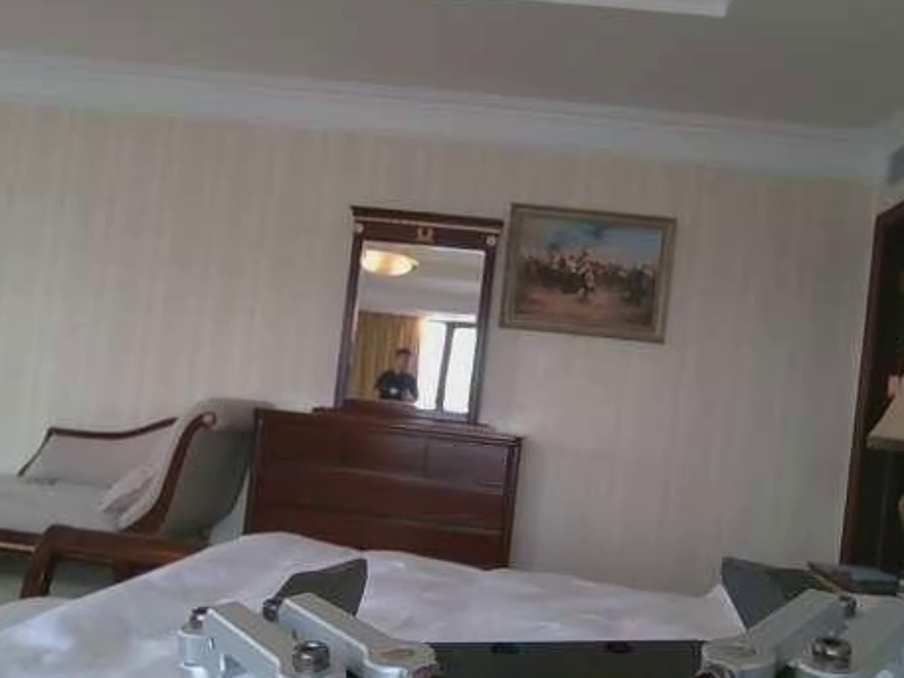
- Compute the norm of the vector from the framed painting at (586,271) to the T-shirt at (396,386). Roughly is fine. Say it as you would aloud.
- one hundred five centimetres
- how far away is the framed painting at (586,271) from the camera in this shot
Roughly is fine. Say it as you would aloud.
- three hundred sixty-nine centimetres
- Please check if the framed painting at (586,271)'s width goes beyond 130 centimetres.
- no
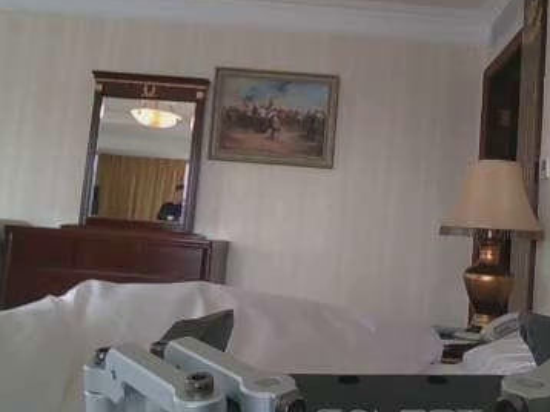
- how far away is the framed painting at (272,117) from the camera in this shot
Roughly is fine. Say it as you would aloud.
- three hundred seventy-nine centimetres
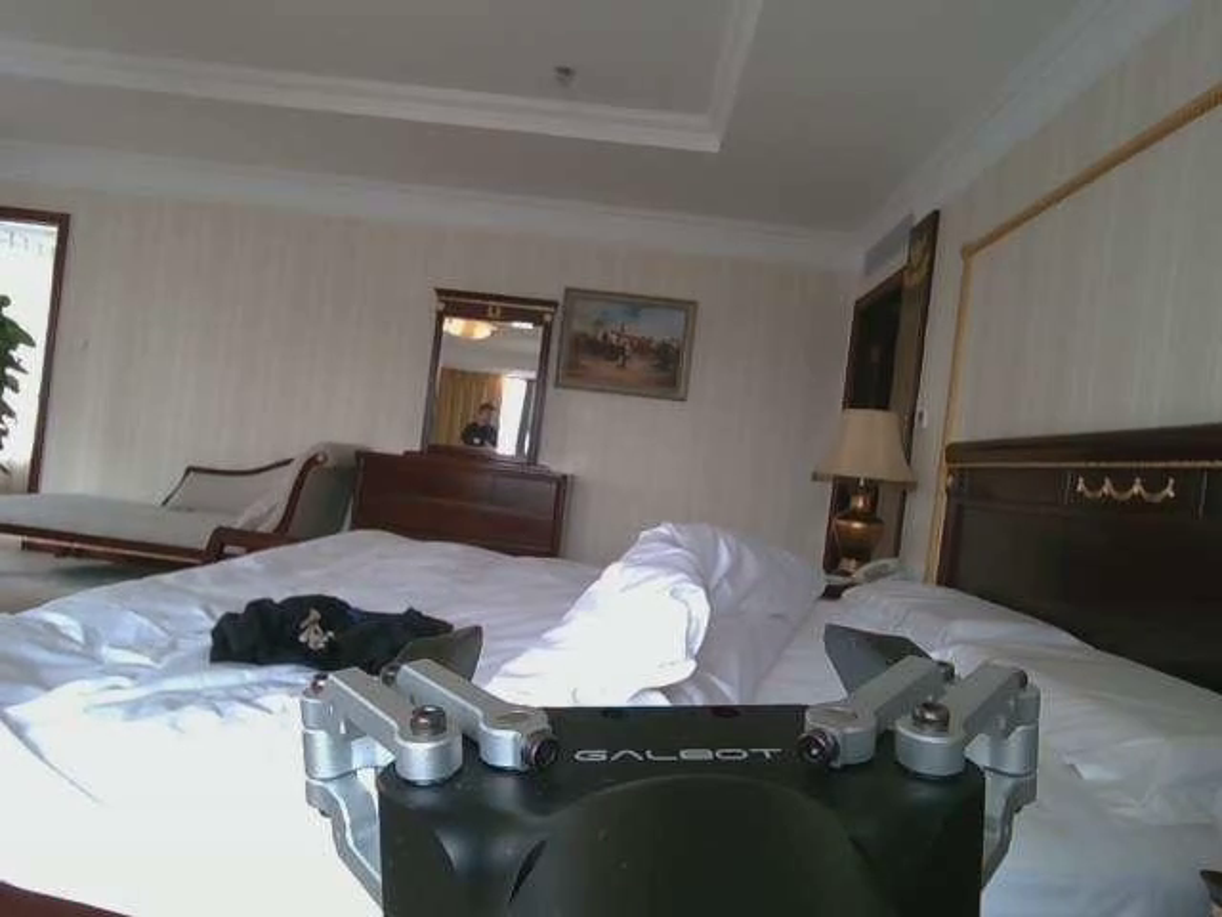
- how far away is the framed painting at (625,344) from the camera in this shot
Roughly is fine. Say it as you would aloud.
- four hundred forty-three centimetres
